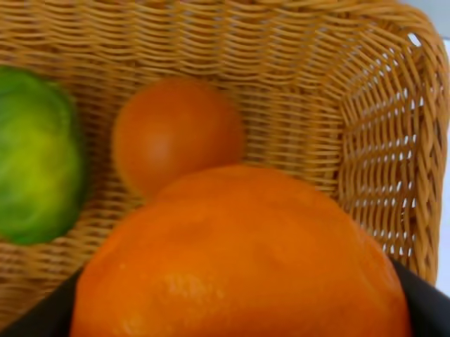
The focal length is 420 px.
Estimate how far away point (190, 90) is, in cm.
20.6
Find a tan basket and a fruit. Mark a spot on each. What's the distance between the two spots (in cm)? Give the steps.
Tan basket: pixel (338, 82), depth ≈ 25.3 cm
Fruit: pixel (43, 157), depth ≈ 18.8 cm
Difference in the image plane ≈ 15.5 cm
Depth difference = 25.3 − 18.8 = 6.5 cm
Distance = √(difference in the image plane² + depth difference²) = √(15.5² + 6.5²) = 16.8 cm
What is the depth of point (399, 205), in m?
0.22
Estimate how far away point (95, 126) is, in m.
0.24
